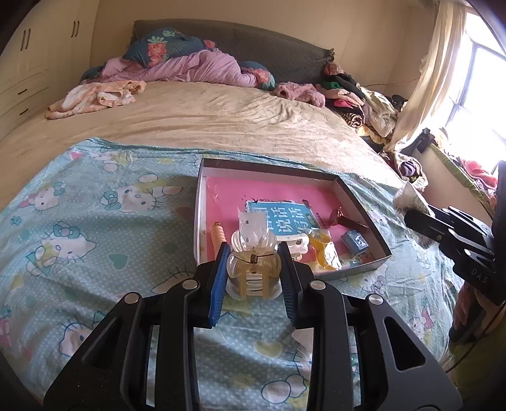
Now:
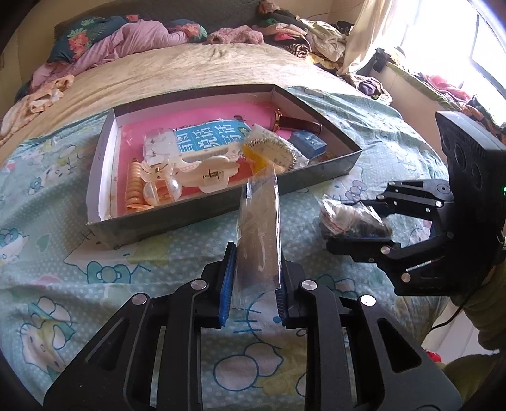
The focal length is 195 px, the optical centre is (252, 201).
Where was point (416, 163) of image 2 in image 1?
[431, 261]
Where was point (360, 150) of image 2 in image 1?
[390, 254]
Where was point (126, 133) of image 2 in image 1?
[210, 186]
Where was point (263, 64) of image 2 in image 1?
[324, 137]
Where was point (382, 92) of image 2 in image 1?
[420, 174]
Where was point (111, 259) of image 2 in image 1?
hidden
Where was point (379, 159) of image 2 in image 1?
[402, 258]
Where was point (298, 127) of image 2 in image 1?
[351, 227]
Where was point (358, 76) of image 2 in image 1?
[401, 155]
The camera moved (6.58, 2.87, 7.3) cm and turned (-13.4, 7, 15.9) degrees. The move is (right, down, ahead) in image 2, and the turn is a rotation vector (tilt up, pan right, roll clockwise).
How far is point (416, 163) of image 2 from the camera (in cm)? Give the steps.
In image 1: (431, 261)
Lens distortion: too large to triangulate
Depth by eye ≈ 30.8 cm
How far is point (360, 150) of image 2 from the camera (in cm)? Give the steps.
In image 1: (390, 254)
Lens distortion: too large to triangulate
Depth by eye ≈ 21.3 cm
